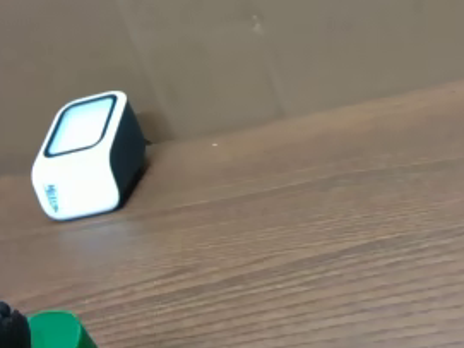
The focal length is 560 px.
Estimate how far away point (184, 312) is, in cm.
39.6
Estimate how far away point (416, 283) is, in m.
0.358
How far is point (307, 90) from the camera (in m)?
0.646
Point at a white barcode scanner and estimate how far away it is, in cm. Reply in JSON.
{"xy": [88, 165], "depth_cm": 54.7}
